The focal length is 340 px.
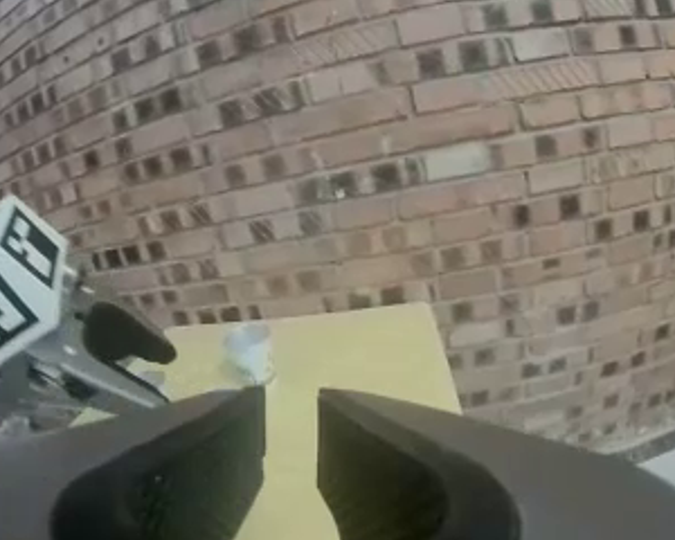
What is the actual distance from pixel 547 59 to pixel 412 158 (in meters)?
0.310

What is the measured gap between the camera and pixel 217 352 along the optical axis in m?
0.643

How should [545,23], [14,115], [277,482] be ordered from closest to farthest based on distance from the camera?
[277,482], [545,23], [14,115]

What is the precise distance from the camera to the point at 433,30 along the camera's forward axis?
49.3 cm

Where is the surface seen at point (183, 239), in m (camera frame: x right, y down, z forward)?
(-0.330, -0.061, 0.681)

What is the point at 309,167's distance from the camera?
603 mm

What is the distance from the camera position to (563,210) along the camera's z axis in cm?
60.2

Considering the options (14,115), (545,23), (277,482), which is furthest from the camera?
(14,115)

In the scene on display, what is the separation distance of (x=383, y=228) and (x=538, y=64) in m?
0.414

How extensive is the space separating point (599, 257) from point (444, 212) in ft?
1.170

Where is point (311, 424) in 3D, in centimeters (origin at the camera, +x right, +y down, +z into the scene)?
(-3.1, 20.6, 44.1)

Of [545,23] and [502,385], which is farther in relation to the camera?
[502,385]

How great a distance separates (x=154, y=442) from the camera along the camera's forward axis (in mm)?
68

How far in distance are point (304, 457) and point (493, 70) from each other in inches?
25.84

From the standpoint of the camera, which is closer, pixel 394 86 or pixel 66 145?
pixel 394 86

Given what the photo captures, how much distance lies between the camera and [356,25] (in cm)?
49.8

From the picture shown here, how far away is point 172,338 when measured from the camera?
2.358 ft

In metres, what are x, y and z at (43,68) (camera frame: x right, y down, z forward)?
(-0.684, -0.459, 0.535)

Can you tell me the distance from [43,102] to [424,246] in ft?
3.046

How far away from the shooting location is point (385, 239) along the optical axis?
0.649m

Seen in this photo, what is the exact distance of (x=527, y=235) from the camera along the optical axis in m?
0.626

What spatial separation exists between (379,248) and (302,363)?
0.257 metres

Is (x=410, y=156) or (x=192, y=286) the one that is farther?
(x=192, y=286)
